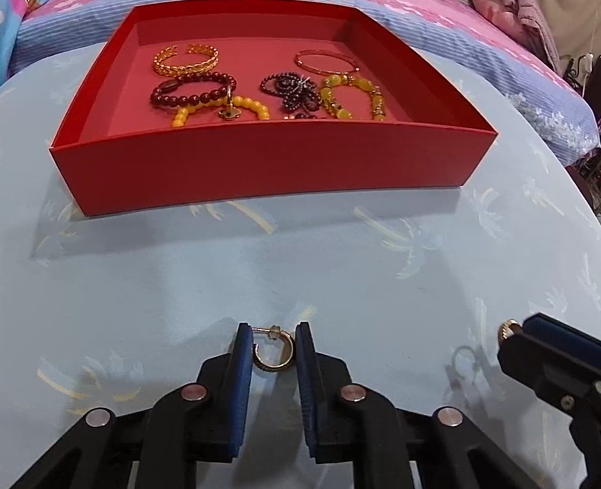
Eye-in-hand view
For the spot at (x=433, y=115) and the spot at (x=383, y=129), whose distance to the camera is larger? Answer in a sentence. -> Between the spot at (x=433, y=115) and the spot at (x=383, y=129), the object deeper in the scene is the spot at (x=433, y=115).
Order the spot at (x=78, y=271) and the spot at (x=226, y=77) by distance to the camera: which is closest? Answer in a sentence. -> Looking at the spot at (x=78, y=271) and the spot at (x=226, y=77), the camera sits closer to the spot at (x=78, y=271).
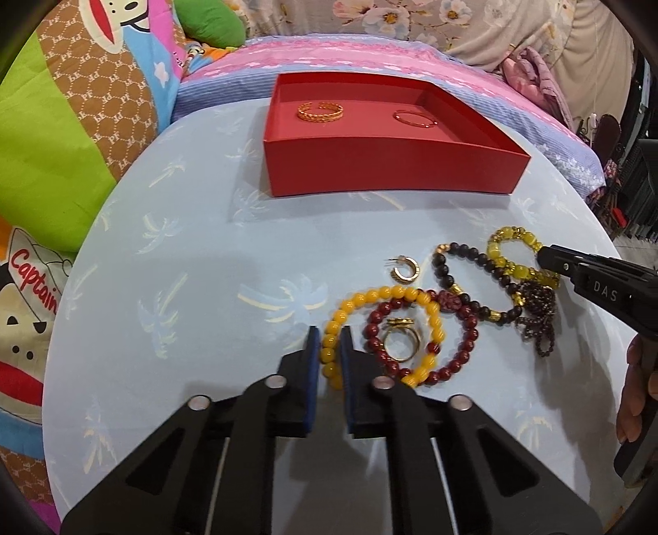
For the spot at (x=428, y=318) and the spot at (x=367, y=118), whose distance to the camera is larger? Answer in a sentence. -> Between the spot at (x=428, y=318) and the spot at (x=367, y=118), the object deeper in the scene is the spot at (x=367, y=118).
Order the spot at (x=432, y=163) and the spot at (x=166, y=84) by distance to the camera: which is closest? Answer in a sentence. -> Looking at the spot at (x=432, y=163) and the spot at (x=166, y=84), the camera sits closer to the spot at (x=432, y=163).
